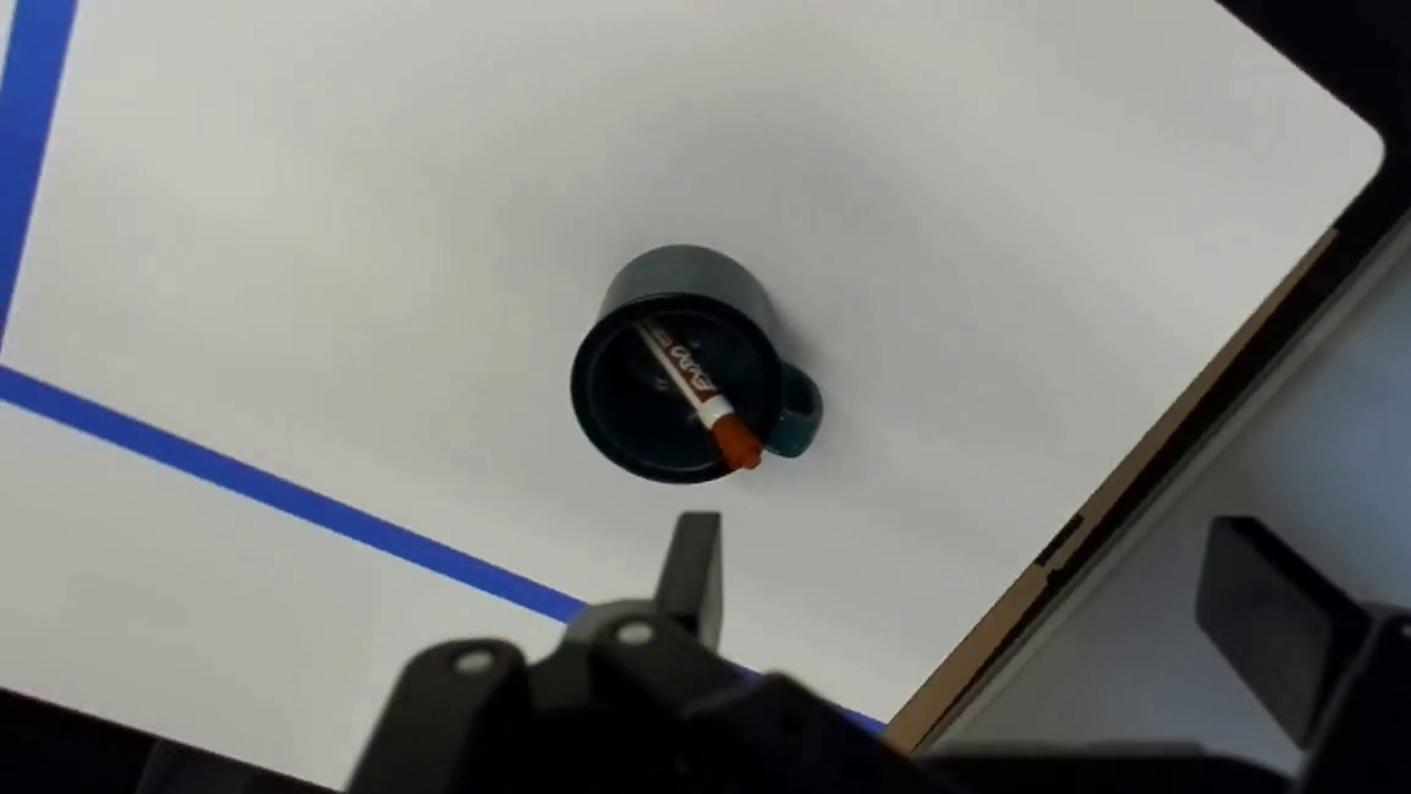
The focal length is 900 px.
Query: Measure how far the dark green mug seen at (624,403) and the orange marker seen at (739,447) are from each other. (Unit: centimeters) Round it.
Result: Around 7 cm.
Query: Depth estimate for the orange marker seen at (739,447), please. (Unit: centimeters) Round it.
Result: Around 43 cm.
